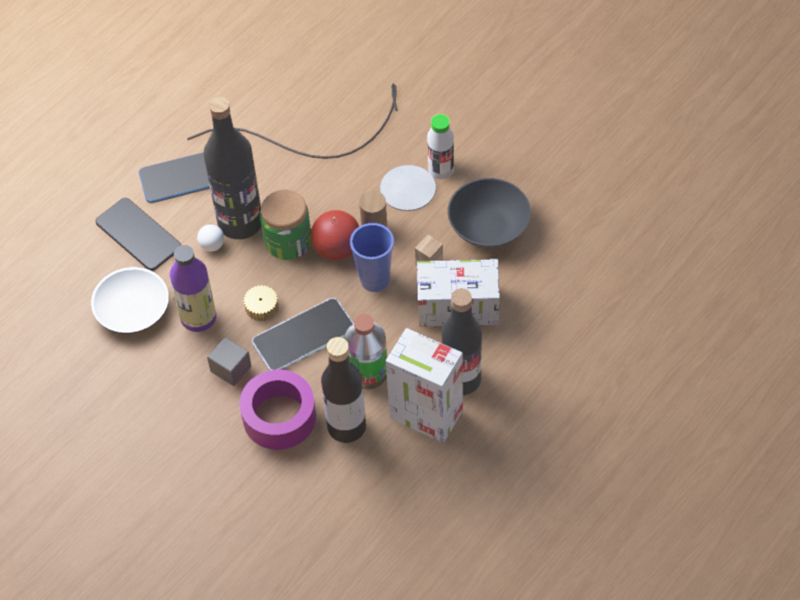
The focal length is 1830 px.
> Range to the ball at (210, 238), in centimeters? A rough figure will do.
Around 294 cm.
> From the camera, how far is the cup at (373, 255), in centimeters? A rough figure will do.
Around 292 cm.
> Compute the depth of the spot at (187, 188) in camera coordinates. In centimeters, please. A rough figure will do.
Around 304 cm.
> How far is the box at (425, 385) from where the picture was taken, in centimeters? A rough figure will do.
Around 265 cm.
